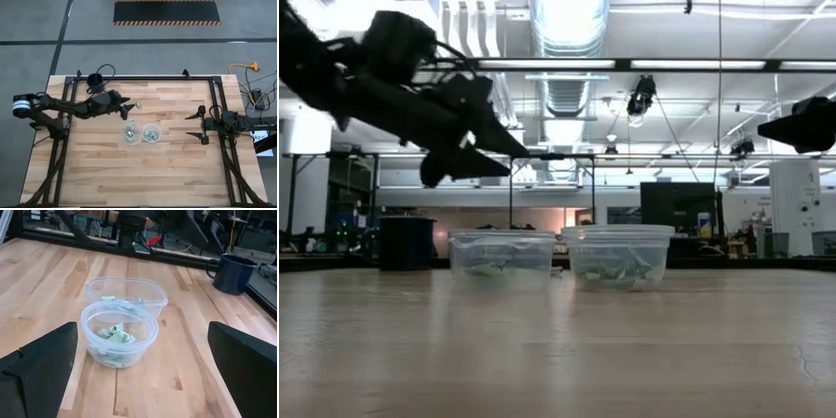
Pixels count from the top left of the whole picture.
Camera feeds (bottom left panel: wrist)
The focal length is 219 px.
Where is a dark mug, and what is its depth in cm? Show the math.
Position in the image: (235, 272)
Endpoints: (220, 290), (235, 255)
Apparent size = √((235 - 220)² + (290 - 255)²) = 38 px
True size ≈ 10.9 cm
Distance from the camera = focal length · true size / apparent size = 219 · 10.9 / 38 = 62.8 cm
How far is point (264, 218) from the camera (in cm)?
376.7
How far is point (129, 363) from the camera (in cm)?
29.5
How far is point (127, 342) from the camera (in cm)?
30.7
